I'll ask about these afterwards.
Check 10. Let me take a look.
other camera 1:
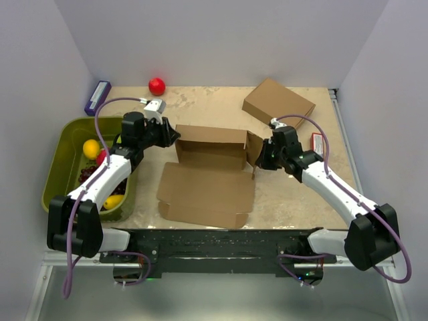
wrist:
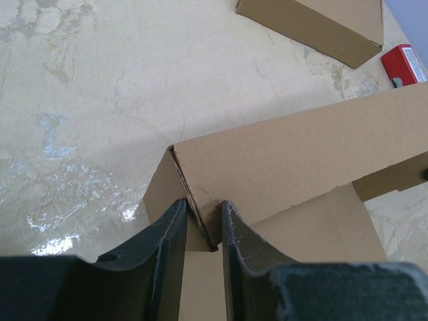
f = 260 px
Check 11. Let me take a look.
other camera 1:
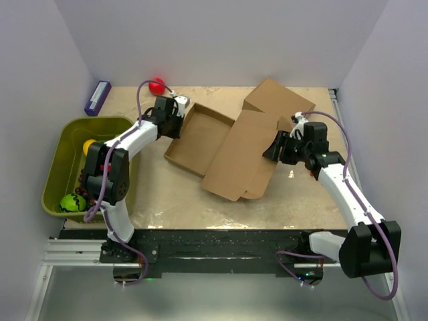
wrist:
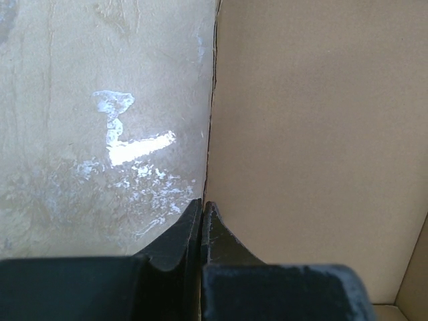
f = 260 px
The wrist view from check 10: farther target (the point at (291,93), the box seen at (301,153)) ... the point at (291,93)
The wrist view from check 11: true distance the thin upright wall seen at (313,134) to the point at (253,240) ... 9.6 cm
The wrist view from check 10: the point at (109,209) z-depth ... 28.7 cm
